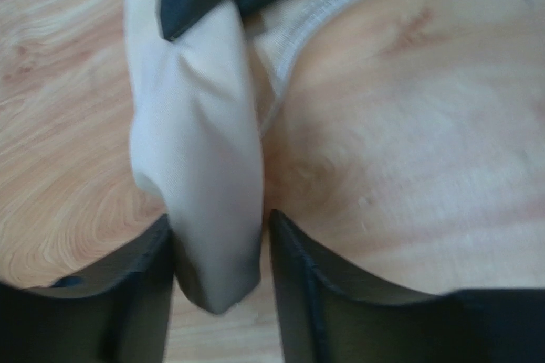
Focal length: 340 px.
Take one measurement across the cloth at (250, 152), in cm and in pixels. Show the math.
Physical span ≈ 11.4 cm
Edge pixels: (250, 23), (250, 290)
Apparent span = 290 - 23 = 267 px
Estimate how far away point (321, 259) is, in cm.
9.1
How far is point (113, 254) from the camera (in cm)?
9.4
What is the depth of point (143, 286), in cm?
8.4
